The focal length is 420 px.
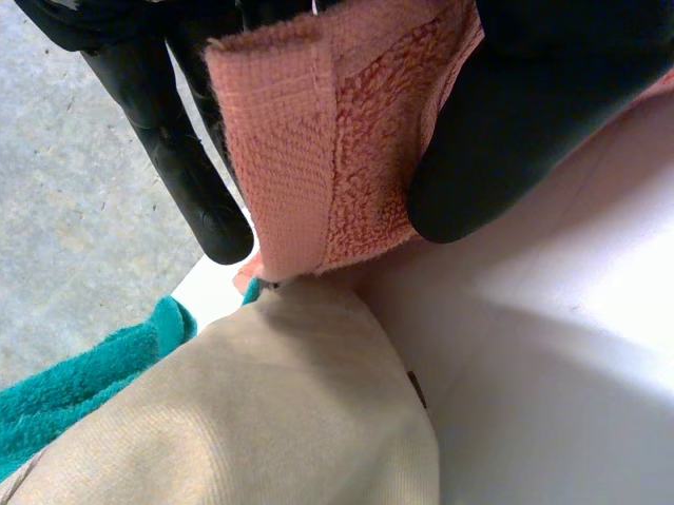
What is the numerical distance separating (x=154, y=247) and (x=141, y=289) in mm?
66

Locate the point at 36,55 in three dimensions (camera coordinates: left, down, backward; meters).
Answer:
(0.375, -0.246, -0.515)

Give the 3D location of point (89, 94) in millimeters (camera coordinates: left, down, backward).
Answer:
(329, -210, -547)

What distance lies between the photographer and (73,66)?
0.54 m

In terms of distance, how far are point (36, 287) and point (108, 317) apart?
0.10 meters

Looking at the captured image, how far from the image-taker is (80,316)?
580 millimetres

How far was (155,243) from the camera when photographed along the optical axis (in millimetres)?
613

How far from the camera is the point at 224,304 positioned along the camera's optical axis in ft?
1.45

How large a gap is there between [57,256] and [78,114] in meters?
0.19

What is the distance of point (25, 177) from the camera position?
528 mm

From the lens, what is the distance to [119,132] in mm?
571

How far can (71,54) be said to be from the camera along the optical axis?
0.53 m

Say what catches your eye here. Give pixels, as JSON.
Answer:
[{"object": "beige cloth", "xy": [264, 412]}]

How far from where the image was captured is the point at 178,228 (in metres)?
0.62

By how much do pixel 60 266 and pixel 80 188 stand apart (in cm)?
11.0
